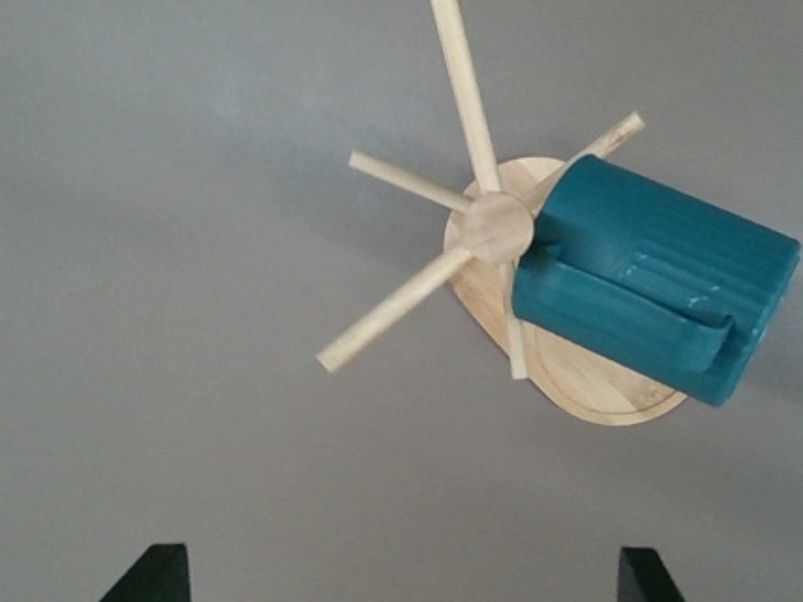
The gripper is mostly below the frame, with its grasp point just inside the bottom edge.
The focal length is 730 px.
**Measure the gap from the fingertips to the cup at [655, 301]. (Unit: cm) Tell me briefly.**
Approximately 15.6 cm.

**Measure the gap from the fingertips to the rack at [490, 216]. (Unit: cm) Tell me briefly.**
Approximately 12.6 cm.

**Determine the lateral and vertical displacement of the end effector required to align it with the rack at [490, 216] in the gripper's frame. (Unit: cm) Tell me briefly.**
Shift 2.4 cm right and 8.8 cm up.

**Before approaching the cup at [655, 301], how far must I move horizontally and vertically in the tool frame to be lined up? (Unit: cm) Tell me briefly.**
The gripper should go 8.8 cm right and 5.8 cm up.

